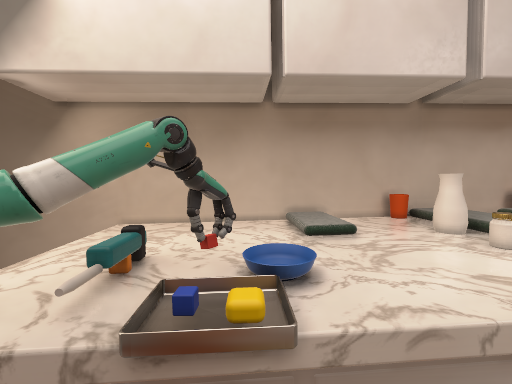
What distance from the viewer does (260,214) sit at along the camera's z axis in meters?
1.408

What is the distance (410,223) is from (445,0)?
97.7 cm

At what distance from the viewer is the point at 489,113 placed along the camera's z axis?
1.475 meters

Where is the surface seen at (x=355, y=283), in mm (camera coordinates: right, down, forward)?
(218, 201, 544)

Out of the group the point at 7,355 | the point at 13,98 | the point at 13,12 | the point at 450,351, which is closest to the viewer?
the point at 7,355

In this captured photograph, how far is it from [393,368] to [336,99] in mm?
1212

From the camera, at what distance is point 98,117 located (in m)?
1.317

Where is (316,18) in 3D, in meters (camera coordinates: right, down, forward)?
(0.246, -0.706, 1.008)

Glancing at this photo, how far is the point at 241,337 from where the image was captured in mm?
330

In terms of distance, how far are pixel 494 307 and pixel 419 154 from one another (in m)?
1.231

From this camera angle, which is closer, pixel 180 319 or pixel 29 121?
pixel 180 319

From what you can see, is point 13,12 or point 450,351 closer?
point 450,351

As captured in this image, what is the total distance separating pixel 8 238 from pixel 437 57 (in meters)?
2.257

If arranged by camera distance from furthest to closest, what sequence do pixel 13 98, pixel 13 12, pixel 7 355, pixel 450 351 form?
pixel 13 98
pixel 13 12
pixel 450 351
pixel 7 355

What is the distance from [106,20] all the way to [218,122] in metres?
0.617

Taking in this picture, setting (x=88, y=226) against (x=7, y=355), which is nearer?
(x=7, y=355)

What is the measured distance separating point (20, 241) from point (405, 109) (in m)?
2.252

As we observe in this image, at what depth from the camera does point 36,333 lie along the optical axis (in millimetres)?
383

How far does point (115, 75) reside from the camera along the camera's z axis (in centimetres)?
98.1

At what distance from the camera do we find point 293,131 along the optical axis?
1396 millimetres

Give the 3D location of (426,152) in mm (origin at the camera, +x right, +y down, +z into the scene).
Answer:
(1004, -233, 1459)

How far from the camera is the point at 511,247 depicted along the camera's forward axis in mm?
758

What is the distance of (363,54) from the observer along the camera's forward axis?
1029 mm
